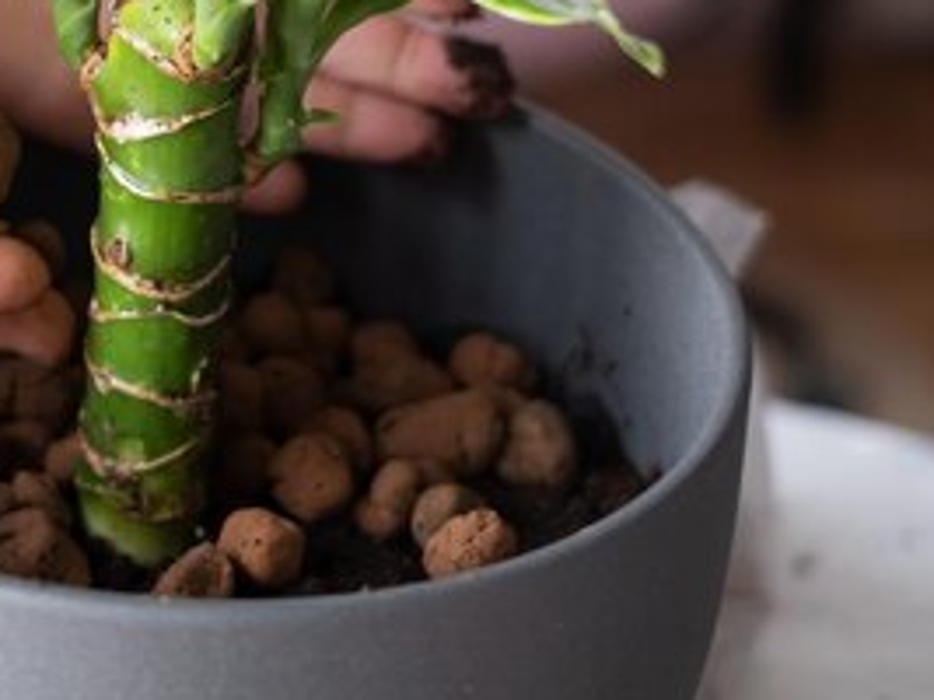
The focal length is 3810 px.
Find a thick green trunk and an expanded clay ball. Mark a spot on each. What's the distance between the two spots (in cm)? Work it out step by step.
Thick green trunk: pixel (155, 264), depth ≈ 60.5 cm
Expanded clay ball: pixel (446, 432), depth ≈ 64.8 cm
Offset across the image ≈ 6.0 cm
Depth offset = 64.8 - 60.5 = 4.3 cm
Distance = sqrt(offset across the image^2 + depth offset^2) = sqrt(6.0^2 + 4.3^2) = 7.4 cm
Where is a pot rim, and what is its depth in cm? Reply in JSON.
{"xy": [218, 607], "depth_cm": 53.3}
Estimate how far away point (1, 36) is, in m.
0.696
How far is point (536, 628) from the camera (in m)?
0.547
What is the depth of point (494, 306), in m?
0.695
